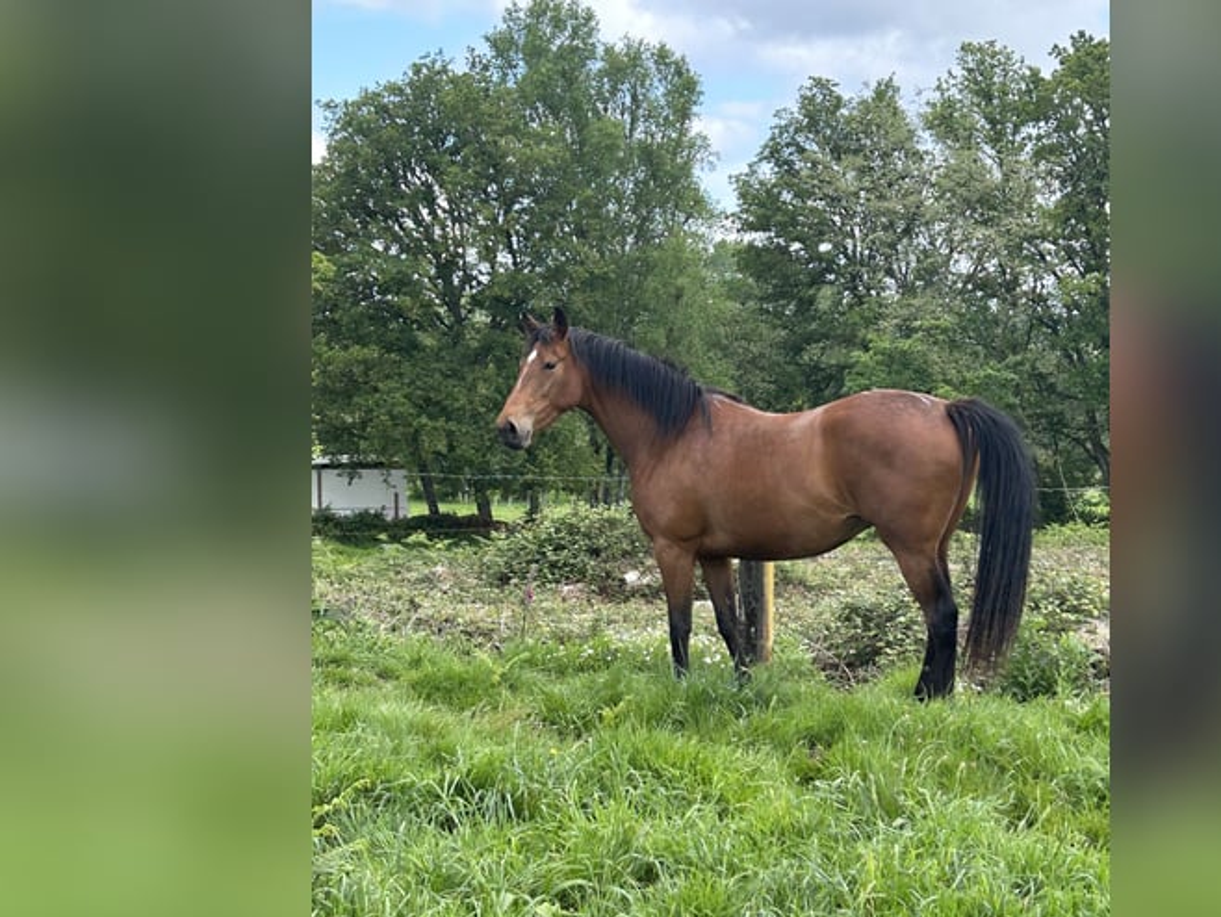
From the viewpoint of this photo, the bay horse at (796, 483) is 4.31 meters away.
The real-world length of the bay horse at (796, 483) comes to approximately 2.30 meters.
